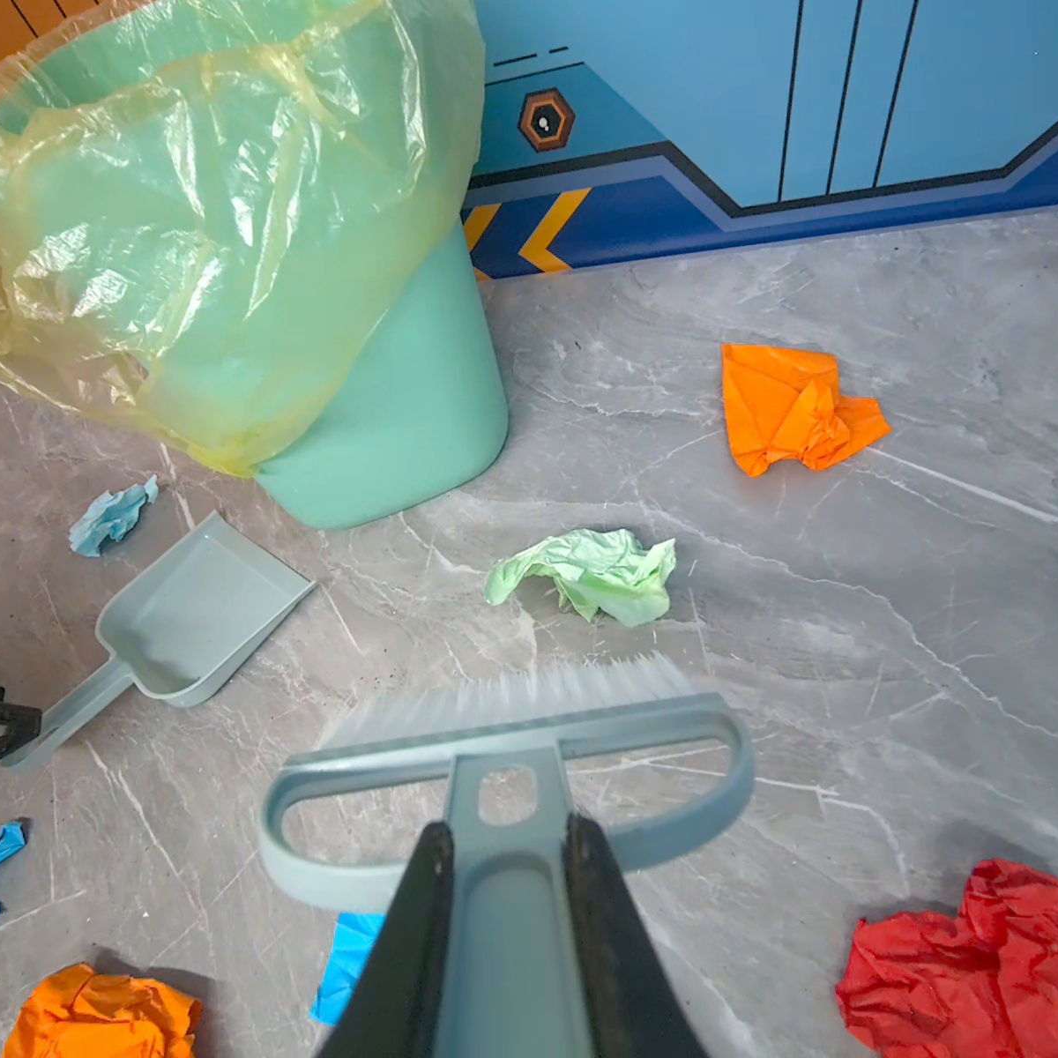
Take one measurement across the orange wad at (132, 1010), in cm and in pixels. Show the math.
True size ≈ 8.7 cm
Endpoints: (21, 1010), (202, 1010)
Size in the image = 202 − 21 = 181 px
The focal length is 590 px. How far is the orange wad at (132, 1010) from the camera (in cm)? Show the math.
Distance = focal length × true size ÷ size in the image = 590 × 8.7 ÷ 181 = 28.4 cm
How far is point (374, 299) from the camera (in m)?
0.28
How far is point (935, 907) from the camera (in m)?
0.24
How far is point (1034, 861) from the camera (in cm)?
24.6
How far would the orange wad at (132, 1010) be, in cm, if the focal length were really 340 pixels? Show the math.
Distance = focal length × true size ÷ size in the image = 340 × 8.7 ÷ 181 = 16.3 cm
